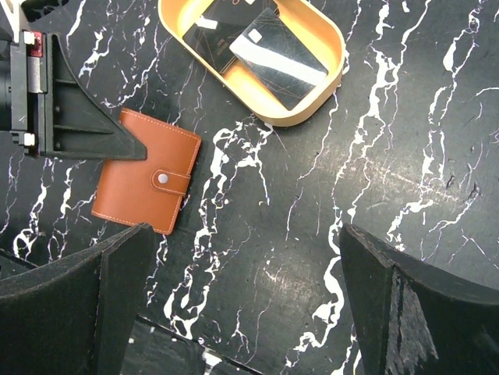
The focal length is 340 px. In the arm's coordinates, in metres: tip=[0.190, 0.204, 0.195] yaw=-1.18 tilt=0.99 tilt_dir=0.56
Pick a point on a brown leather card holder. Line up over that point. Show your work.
Brown leather card holder: pixel (143, 187)
Where the gripper would land: (299, 226)
Error right in the image ≈ -0.142 m
Error up in the image ≈ 0.038 m
Image right, in the arm's axes = (cos(yaw), sin(yaw)) = (cos(-1.18), sin(-1.18)) = (0.381, -0.925)
Image up, in the arm's axes = (-sin(yaw), cos(yaw)) = (0.925, 0.381)
Move = error right × image right + error up × image up = -0.142 × (0.381, -0.925) + 0.038 × (0.925, 0.381) = (-0.019, 0.146) m
New position = tip + move = (0.190, 0.204) + (-0.019, 0.146) = (0.171, 0.350) m
Length of the move = √((-0.019)² + 0.146²) = 0.147 m
Lined up already (within 0.02 m)? 0.147 ≥ 0.02, so no
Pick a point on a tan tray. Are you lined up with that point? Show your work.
Tan tray: pixel (309, 23)
Where the gripper would land: (299, 226)
Error right in the image ≈ 0.015 m
Error up in the image ≈ 0.189 m
Image right, in the arm's axes = (cos(yaw), sin(yaw)) = (cos(-1.18), sin(-1.18)) = (0.381, -0.925)
Image up, in the arm's axes = (-sin(yaw), cos(yaw)) = (0.925, 0.381)
Move = error right × image right + error up × image up = 0.015 × (0.381, -0.925) + 0.189 × (0.925, 0.381) = (0.181, 0.058) m
New position = tip + move = (0.190, 0.204) + (0.181, 0.058) = (0.371, 0.262) m
Length of the move = √(0.181² + 0.058²) = 0.190 m
Lined up (within 0.02 m)? 0.190 ≥ 0.02, so no
